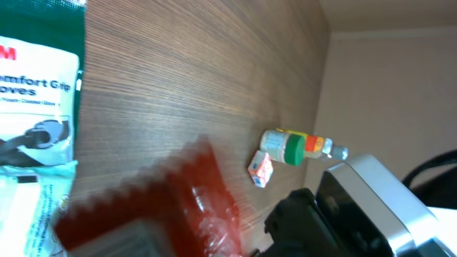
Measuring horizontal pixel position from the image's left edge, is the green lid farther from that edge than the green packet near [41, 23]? Yes.
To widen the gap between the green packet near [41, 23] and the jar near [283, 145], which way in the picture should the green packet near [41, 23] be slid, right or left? Left.
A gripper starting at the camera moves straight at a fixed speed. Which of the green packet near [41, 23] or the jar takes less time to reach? The green packet.
